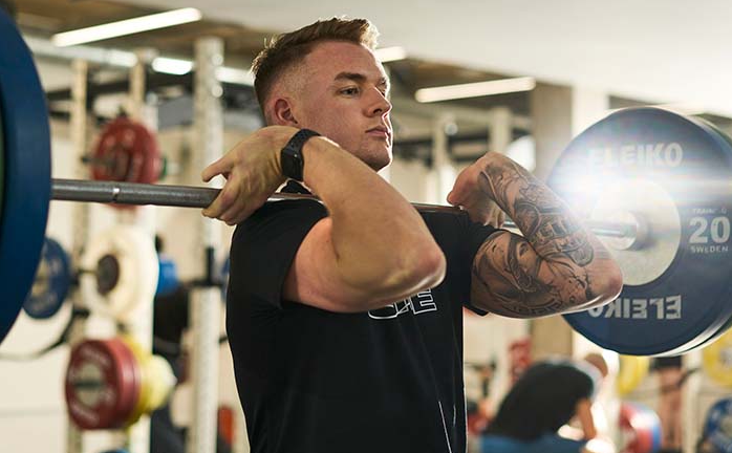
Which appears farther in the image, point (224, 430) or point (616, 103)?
point (616, 103)

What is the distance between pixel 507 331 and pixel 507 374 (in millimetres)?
1536

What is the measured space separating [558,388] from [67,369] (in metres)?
3.73

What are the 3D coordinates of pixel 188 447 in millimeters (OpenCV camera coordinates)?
(-770, 957, 4867)

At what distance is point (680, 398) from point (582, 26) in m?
5.31

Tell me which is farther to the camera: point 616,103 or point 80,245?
point 616,103

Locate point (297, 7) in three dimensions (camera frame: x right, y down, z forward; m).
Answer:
(-0.28, -0.90, 4.63)

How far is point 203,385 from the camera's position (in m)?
4.80

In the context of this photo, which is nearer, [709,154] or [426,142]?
[709,154]

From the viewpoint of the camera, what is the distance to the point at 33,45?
5.42m

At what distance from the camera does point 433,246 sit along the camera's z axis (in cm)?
138

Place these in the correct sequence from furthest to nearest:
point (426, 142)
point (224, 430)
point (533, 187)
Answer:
point (426, 142), point (224, 430), point (533, 187)

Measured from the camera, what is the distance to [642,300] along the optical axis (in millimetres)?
2080

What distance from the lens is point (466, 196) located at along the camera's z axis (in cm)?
181

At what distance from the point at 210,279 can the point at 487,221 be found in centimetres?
302

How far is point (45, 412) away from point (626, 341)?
572 centimetres

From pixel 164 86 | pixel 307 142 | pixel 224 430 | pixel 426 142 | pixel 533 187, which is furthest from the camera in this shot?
pixel 426 142

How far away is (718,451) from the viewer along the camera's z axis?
7564mm

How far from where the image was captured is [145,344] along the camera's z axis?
202 inches

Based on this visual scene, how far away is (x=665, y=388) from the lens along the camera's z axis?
315 inches

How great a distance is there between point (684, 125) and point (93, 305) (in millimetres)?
3398

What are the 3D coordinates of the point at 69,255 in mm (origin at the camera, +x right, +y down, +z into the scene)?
(-1319, 128, 4994)

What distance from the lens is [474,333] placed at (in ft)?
32.5
